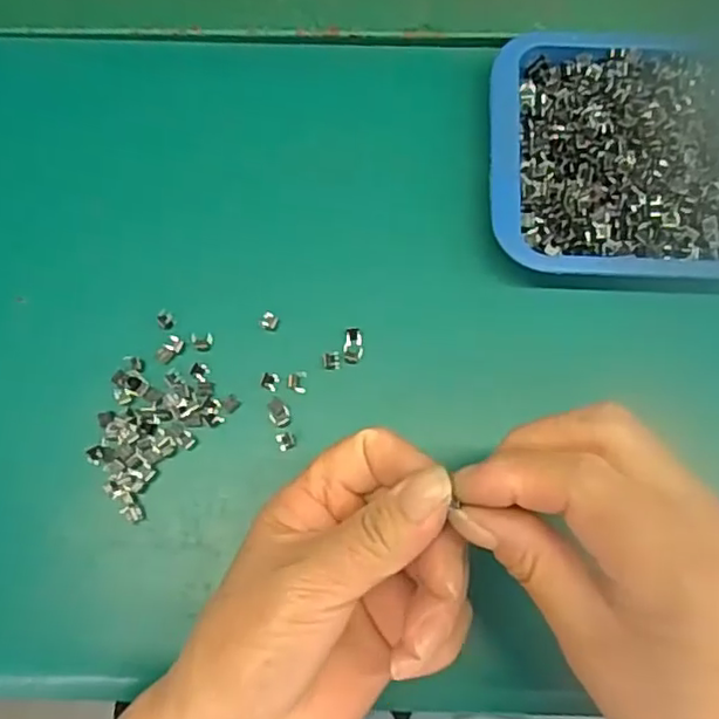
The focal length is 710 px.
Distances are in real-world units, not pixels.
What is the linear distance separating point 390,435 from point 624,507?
0.277 ft

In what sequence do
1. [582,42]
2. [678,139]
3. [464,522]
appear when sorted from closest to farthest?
1. [464,522]
2. [678,139]
3. [582,42]

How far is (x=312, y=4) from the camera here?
354 millimetres

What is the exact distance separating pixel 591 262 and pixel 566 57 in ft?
0.331

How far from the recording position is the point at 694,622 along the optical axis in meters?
0.186

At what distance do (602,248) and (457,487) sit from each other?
14.1 centimetres

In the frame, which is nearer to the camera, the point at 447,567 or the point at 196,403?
the point at 447,567

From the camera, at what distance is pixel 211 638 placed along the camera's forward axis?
22.3 centimetres

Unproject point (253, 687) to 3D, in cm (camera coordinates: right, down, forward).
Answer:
(-3.2, 9.8, 21.3)

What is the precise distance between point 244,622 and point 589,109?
0.254 m

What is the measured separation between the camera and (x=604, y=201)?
30.0 cm

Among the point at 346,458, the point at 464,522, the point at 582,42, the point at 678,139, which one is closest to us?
the point at 464,522

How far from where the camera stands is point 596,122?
311 millimetres

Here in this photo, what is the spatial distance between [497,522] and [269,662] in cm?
7.9

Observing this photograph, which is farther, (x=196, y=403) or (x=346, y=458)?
(x=196, y=403)

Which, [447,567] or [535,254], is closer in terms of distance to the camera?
[447,567]

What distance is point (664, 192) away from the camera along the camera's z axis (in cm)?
29.9

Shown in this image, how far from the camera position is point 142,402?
0.307 metres

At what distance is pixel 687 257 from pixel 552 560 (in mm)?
160

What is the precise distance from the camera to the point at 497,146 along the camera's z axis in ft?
1.039

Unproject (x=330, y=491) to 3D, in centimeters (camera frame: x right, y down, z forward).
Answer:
(-1.0, 4.6, 24.7)

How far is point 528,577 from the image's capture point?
0.213m

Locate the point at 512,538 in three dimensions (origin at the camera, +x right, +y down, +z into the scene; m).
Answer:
(0.046, 0.053, 0.213)
